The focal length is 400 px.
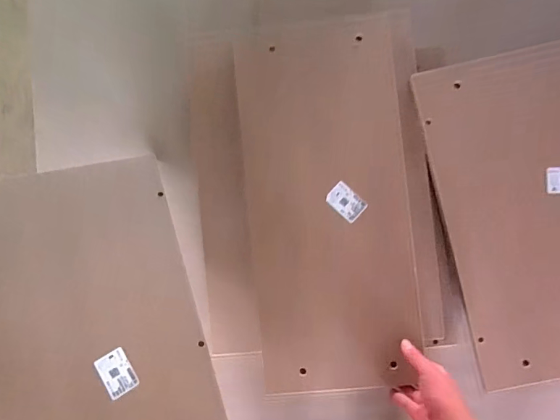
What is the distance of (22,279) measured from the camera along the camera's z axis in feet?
1.947

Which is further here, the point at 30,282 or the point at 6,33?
the point at 6,33

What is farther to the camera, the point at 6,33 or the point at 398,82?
the point at 6,33

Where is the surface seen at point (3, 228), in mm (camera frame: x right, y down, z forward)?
(-398, 27, 580)

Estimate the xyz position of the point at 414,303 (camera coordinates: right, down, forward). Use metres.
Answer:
(0.212, 0.148, 0.635)

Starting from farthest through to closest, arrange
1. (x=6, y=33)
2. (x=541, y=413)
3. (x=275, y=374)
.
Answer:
(x=6, y=33), (x=541, y=413), (x=275, y=374)

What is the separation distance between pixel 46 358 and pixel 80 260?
15.0cm

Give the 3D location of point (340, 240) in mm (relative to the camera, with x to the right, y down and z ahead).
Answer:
(97, 50, 648)

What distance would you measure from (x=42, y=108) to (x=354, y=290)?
0.637m

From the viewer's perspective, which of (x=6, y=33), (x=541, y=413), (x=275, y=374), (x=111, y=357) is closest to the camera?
(x=111, y=357)

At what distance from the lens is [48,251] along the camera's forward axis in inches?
24.40

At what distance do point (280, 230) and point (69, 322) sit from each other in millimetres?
358

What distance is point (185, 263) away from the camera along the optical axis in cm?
66.4

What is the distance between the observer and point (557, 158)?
2.269ft

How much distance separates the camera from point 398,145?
0.650 metres

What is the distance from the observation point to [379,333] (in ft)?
2.090

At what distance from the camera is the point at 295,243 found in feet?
2.127

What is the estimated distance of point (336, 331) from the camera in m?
0.645

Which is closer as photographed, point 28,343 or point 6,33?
point 28,343

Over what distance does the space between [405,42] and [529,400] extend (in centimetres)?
65.9

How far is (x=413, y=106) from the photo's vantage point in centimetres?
65.2

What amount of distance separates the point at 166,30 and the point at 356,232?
1.643 feet

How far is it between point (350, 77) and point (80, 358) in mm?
617
